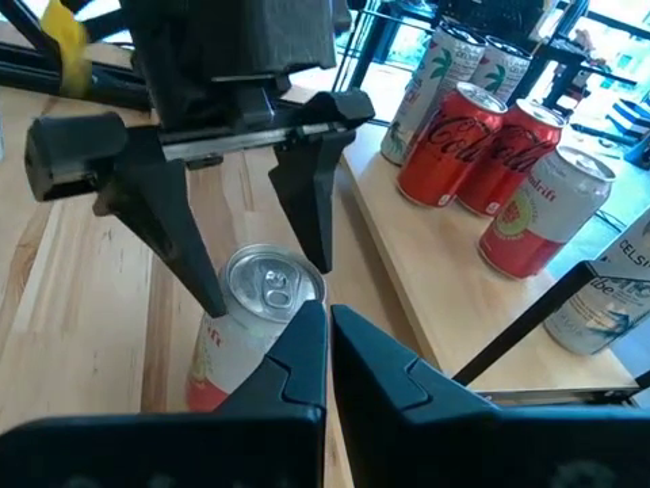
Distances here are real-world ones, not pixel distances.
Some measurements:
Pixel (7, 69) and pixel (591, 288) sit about 632 mm from each other.
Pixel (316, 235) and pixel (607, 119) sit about 4502 mm from each other.
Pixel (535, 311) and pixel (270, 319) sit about 150 mm from each other.
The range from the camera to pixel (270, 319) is 208 mm.
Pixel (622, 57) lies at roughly 3881 mm from the camera.
